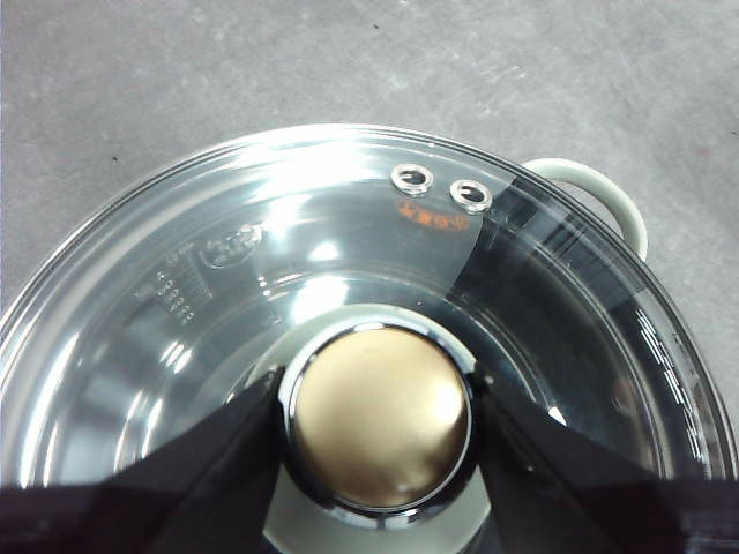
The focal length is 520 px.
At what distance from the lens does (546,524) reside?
0.104 metres

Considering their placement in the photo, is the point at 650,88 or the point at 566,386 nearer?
the point at 566,386

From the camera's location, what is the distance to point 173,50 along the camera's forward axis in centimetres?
40.3

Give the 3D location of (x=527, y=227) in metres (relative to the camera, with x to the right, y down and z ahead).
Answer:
(0.062, -0.021, 0.218)

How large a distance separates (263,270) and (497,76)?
0.292 m

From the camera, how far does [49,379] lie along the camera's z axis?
170mm

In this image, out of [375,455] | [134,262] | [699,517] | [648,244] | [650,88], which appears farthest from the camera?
[650,88]

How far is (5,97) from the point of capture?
37.3cm

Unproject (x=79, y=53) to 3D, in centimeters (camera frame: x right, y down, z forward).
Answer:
(-22.4, -16.8, 39.5)

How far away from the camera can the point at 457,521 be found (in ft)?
0.428

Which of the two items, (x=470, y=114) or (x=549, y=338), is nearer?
(x=549, y=338)

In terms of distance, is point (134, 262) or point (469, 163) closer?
point (134, 262)

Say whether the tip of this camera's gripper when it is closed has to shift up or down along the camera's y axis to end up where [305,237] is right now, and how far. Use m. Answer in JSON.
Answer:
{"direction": "up", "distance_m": 0.044}

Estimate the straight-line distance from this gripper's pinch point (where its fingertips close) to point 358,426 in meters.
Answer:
0.021

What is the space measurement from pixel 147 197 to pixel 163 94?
0.226 meters

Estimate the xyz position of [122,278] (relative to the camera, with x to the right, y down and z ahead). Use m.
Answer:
(-0.091, 0.000, 0.188)

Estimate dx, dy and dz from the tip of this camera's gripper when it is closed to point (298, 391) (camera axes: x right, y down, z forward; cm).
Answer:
(-1.8, -0.1, -1.5)

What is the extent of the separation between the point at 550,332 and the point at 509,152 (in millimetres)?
205

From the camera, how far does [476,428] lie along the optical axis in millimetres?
123

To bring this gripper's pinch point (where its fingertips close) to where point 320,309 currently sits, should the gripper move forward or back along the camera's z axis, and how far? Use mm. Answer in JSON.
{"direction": "forward", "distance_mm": 96}

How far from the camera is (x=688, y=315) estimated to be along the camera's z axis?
351mm

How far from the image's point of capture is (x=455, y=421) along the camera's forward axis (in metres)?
0.116

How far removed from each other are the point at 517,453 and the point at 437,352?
0.090ft

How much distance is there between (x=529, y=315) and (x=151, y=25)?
0.372 metres

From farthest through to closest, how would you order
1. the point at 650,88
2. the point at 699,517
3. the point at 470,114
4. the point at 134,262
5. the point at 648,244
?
the point at 650,88
the point at 470,114
the point at 648,244
the point at 134,262
the point at 699,517

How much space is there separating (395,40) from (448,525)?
390 mm

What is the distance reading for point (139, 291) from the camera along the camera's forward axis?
0.193 metres
